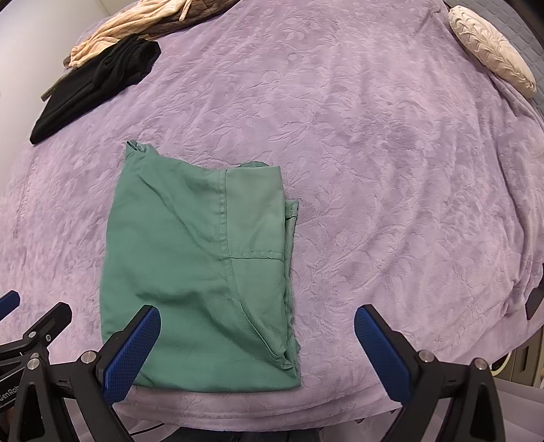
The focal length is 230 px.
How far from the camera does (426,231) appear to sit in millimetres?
280

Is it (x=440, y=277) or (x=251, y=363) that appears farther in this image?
(x=440, y=277)

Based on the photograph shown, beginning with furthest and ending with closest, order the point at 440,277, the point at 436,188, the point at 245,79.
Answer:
the point at 245,79 > the point at 436,188 > the point at 440,277

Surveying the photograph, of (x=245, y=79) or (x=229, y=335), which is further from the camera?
(x=245, y=79)

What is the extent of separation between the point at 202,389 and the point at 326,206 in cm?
27.9

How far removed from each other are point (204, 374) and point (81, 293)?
25.5cm

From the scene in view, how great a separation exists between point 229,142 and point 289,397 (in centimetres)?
36.6

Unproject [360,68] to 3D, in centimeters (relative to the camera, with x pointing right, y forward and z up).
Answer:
(19.5, 39.6, 33.3)

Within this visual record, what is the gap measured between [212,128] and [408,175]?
0.33m

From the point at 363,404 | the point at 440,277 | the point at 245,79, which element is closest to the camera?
the point at 363,404

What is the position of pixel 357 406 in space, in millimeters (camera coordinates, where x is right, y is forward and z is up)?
(116, 211, -233)

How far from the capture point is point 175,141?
1.175 feet

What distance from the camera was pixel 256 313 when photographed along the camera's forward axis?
21.3cm

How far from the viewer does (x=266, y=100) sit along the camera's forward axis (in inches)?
14.54

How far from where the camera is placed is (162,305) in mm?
230

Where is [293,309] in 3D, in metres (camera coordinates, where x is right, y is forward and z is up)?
(0.026, 0.259, -0.104)

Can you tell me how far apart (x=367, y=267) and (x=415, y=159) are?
20.4 centimetres

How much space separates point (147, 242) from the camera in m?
0.25

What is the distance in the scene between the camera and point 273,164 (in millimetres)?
328

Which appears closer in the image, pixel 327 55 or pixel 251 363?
pixel 251 363

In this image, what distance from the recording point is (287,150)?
1.098 feet

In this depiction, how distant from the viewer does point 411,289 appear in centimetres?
24.7

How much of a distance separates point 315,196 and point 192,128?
0.24 metres
